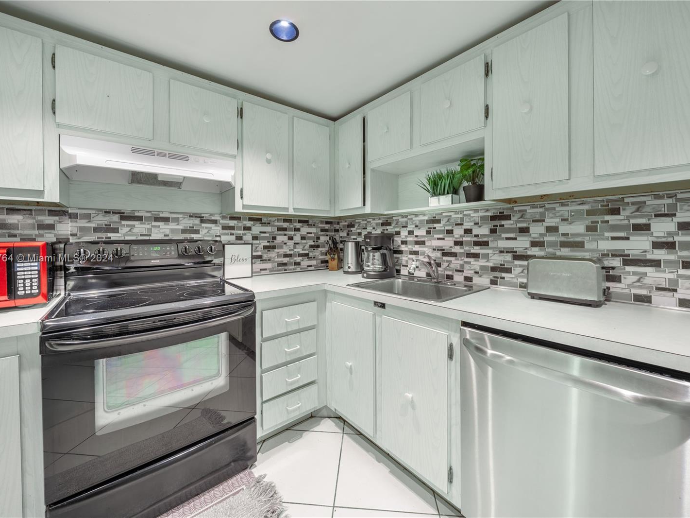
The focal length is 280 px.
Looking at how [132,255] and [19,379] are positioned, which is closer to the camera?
[19,379]

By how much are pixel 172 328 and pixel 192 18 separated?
4.92ft

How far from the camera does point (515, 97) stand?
4.45 ft

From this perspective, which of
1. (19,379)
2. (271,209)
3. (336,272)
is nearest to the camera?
(19,379)

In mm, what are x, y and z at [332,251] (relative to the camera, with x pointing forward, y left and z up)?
(2720, 114, 67)

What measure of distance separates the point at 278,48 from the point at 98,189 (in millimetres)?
1354

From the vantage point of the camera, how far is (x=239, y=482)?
1506 mm

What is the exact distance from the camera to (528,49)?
1.31 meters

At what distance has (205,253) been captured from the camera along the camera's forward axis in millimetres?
2042

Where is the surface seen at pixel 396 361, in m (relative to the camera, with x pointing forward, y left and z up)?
(1.50, -0.27, -0.54)

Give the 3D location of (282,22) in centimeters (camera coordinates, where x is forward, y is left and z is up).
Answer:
(141, 31, 118)

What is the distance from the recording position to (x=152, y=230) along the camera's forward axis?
1.89 metres

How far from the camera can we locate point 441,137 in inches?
65.6

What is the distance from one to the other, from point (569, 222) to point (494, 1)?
3.64 feet

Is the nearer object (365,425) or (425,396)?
(425,396)

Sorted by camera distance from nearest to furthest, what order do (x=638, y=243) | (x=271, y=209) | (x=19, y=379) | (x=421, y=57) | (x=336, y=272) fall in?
1. (x=19, y=379)
2. (x=638, y=243)
3. (x=421, y=57)
4. (x=271, y=209)
5. (x=336, y=272)

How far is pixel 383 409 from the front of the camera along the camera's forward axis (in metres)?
1.59

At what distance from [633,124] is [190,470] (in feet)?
7.96

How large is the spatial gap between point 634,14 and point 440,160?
1015 mm

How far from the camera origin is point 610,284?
1355mm

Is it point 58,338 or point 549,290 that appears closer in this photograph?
point 58,338

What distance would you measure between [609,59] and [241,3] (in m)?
1.58

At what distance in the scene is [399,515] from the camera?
1317 mm
